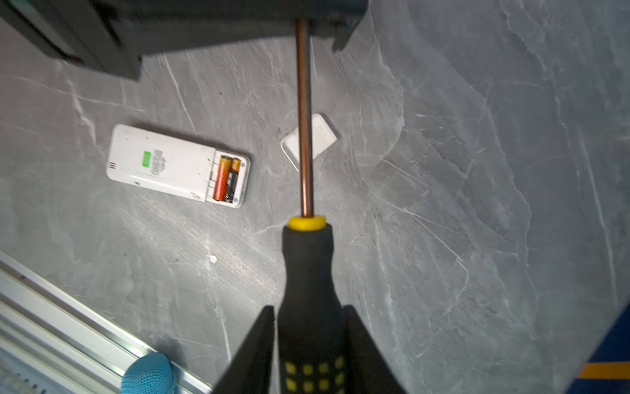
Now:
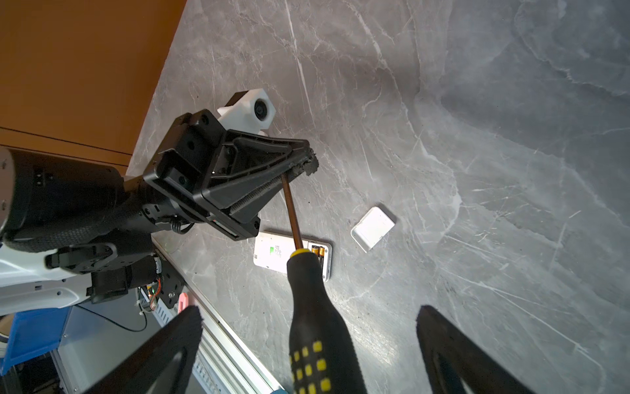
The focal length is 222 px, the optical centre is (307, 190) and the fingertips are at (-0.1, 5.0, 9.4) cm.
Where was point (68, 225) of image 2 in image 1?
out of view
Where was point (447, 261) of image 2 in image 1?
[380, 186]
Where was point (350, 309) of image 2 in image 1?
[267, 241]
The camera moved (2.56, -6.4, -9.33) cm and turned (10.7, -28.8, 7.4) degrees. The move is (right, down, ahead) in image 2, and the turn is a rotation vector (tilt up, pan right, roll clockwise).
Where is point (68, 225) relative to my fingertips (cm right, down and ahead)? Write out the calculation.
Same point in image 1: out of view, so can't triangulate
Depth by eye ≈ 15.6 cm
Right of the camera ≈ -16.9 cm
Down from the camera ≈ 2.3 cm
Offset = (right, down, depth) - fingertips = (-16.9, 2.3, 15.6) - (-0.1, 5.0, 9.4) = (-16.8, -2.7, 6.2) cm
Between the fingers? no
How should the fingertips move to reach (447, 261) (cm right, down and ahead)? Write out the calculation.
Same point in image 1: (380, 186)
Lens distortion: small
Corrected for the turn = (380, 186) rotated by (-10.7, 28.8, -7.4) degrees = (549, 213)
Parallax in x = 549 - 447 = 102 px
Pixels from centre = 549 - 307 = 242 px
Depth = (focal length × move right - pixels from centre × move ahead) / parallax = (222 × 2.56 - 242 × (-9.33)) / 102 = (568.32 - (-2257.86)) / 102 = 2826.18 / 102 = 27.7 cm
Right of the camera ≈ 17.6 cm
Down from the camera ≈ 8.2 cm
Offset = (right, down, depth) - fingertips = (17.6, 8.2, 27.7) - (-0.1, 5.0, 9.4) = (17.7, 3.2, 18.3) cm
Between the fingers? no
